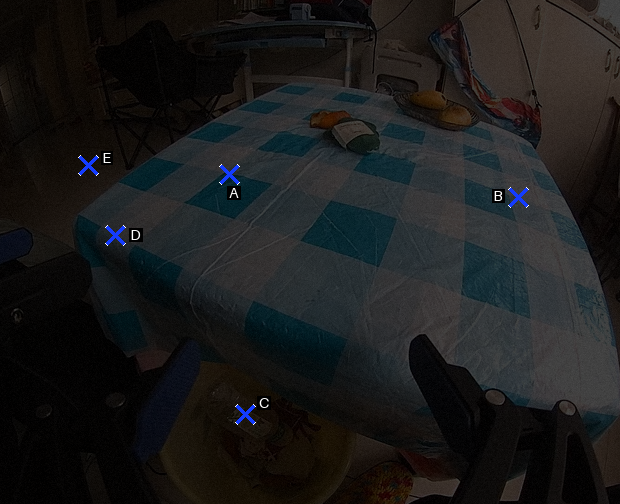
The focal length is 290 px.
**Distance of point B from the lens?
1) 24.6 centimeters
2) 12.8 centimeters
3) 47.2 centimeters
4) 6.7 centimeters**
1)

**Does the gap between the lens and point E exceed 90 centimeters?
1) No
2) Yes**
2)

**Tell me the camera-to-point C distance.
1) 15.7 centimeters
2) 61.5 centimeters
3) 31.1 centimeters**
3)

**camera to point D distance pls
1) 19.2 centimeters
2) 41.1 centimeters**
1)

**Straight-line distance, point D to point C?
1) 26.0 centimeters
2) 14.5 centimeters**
1)

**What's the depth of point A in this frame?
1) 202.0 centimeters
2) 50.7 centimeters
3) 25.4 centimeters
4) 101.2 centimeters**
3)

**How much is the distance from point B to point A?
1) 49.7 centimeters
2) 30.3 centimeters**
2)

